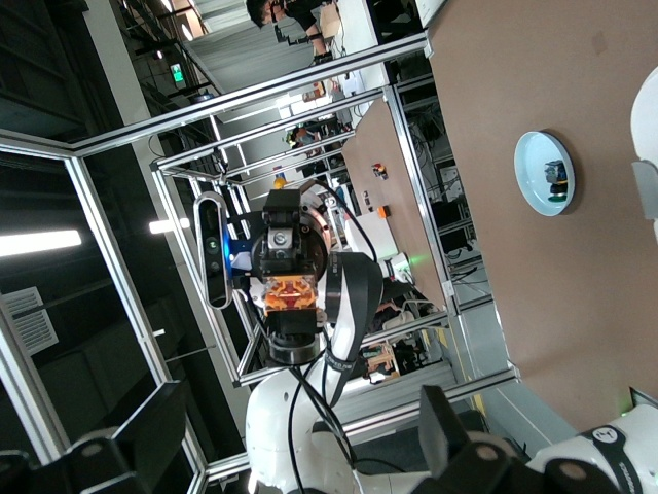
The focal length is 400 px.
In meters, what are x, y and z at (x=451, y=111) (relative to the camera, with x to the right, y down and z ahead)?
(0.370, -0.422, 1.222)

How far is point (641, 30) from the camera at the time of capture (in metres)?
0.54

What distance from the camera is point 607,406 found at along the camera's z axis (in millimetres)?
893

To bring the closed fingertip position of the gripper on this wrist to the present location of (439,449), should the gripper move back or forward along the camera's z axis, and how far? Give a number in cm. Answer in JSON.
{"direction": "back", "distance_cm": 4.4}

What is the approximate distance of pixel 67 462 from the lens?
101 mm

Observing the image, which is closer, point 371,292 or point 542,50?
point 371,292

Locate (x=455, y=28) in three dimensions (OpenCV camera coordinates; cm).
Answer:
(32.7, -58.0, 104.0)

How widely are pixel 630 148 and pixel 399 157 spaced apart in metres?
1.46

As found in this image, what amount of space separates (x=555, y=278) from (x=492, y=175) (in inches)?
12.76

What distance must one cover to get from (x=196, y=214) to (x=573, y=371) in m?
1.01

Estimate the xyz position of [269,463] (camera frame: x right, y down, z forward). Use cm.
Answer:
(-8.9, 30.9, 56.9)

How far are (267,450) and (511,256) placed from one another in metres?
0.87

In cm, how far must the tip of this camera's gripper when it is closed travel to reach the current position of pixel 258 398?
48.8

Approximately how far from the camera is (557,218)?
0.86 meters

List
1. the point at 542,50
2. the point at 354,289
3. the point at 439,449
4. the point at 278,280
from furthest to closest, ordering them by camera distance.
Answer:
the point at 542,50 → the point at 354,289 → the point at 278,280 → the point at 439,449

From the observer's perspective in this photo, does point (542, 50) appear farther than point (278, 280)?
Yes

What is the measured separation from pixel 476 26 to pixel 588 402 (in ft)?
3.11

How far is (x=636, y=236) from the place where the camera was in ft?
2.15

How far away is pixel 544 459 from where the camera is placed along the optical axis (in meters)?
0.73

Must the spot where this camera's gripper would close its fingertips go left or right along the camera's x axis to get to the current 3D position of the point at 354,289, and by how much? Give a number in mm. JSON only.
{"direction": "right", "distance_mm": 42}

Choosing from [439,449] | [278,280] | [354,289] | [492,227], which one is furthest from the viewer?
[492,227]

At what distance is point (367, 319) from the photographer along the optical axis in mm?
554

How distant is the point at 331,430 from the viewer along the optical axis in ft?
1.90

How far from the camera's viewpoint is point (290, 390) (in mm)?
593

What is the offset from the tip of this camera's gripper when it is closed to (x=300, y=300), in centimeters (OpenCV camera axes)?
(-1.0, -2.6, 9.8)

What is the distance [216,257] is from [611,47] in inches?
25.51

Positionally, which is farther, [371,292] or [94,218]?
[94,218]
